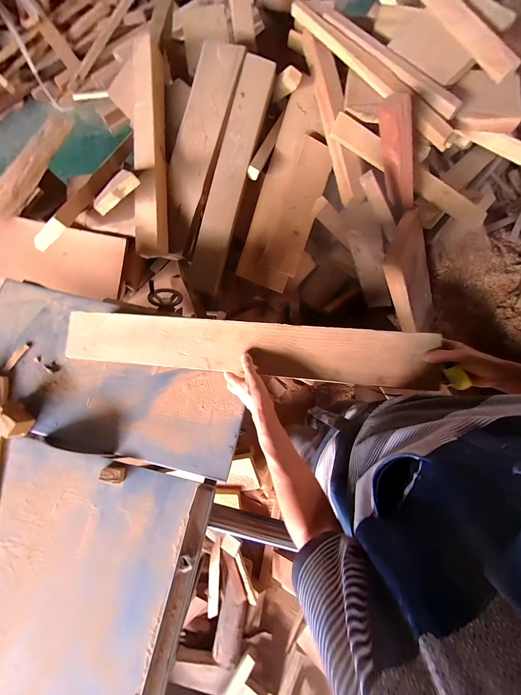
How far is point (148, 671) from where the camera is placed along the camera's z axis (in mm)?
505

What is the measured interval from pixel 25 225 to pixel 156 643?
158.3cm

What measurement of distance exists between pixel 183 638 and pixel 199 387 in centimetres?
131.1

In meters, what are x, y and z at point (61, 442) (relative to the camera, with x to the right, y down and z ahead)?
(-0.509, 0.244, 0.587)

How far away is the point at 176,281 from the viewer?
1177 millimetres

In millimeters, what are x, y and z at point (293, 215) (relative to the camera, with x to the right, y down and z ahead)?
(147, -585, 1016)

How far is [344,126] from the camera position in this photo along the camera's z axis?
2.820 ft

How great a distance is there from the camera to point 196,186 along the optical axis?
3.144 ft

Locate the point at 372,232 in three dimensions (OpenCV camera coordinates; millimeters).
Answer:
(463, -474, 949)

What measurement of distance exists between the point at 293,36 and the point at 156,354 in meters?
1.511

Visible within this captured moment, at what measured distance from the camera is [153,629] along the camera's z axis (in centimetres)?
52.5

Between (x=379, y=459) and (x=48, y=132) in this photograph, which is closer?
(x=379, y=459)

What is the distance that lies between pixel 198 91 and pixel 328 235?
0.783 meters

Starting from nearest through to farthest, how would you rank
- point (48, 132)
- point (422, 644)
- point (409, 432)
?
point (422, 644)
point (409, 432)
point (48, 132)

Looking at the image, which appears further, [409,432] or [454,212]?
[454,212]

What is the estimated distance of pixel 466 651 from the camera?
0.126 m

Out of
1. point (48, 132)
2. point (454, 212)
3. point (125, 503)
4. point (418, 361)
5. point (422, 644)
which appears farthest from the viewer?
point (48, 132)

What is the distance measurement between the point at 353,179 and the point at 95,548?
4.580 ft

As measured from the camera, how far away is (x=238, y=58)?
2.901 feet

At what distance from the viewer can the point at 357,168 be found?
0.892 m

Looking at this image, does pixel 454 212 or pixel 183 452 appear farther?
pixel 454 212

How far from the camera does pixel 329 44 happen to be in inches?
35.06

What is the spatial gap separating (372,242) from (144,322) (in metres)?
0.956
